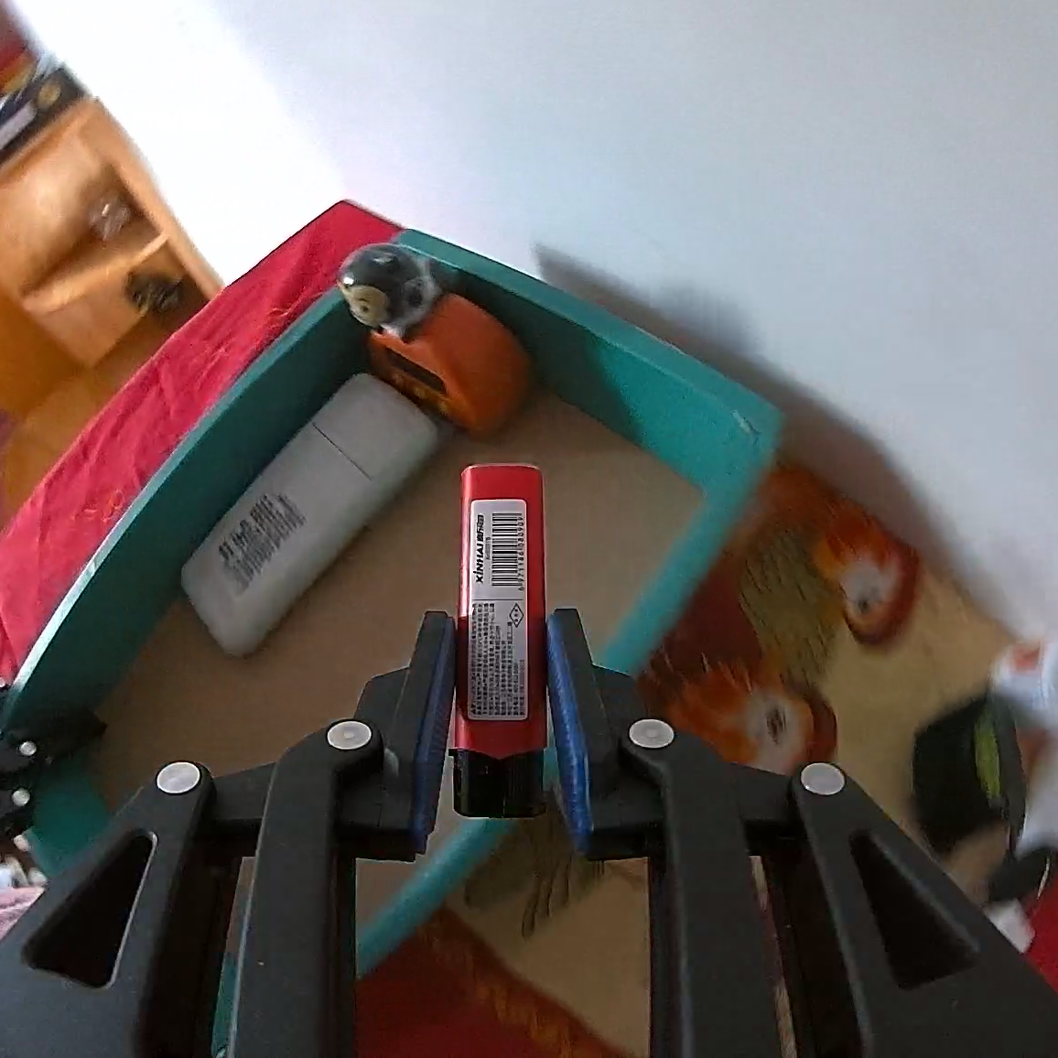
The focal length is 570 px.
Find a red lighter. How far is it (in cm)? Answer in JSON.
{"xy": [500, 601], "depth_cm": 11.2}
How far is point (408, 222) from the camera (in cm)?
31.8
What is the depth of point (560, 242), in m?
0.248
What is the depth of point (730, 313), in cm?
20.9
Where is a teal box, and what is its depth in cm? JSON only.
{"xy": [687, 409], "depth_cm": 19.3}
